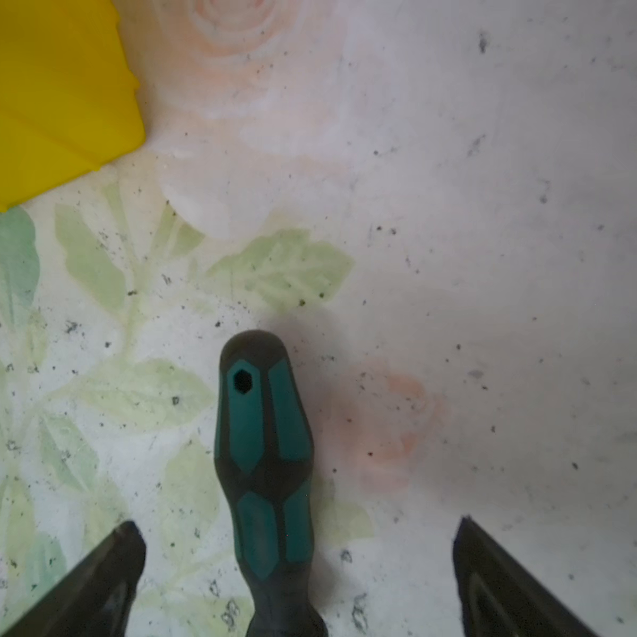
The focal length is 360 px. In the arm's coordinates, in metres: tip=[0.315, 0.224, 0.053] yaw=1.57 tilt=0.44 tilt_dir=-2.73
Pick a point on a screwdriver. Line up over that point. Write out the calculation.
Screwdriver: pixel (261, 434)
Going straight down, the gripper lands at: (303, 505)
Error right in the image ≈ -0.012 m
Error up in the image ≈ 0.022 m
Image right, in the arm's axes = (cos(yaw), sin(yaw)) = (cos(1.57), sin(1.57)) = (0.001, 1.000)
Image up, in the arm's axes = (-sin(yaw), cos(yaw)) = (-1.000, 0.001)
Move = error right × image right + error up × image up = -0.012 × (0.001, 1.000) + 0.022 × (-1.000, 0.001) = (-0.022, -0.012) m
Goal = tip + move = (0.315, 0.224) + (-0.022, -0.012) = (0.293, 0.212) m
Length of the move = √((-0.022)² + (-0.012)²) = 0.025 m
Already lined up (within 0.02 m)? 0.025 ≥ 0.02, so no
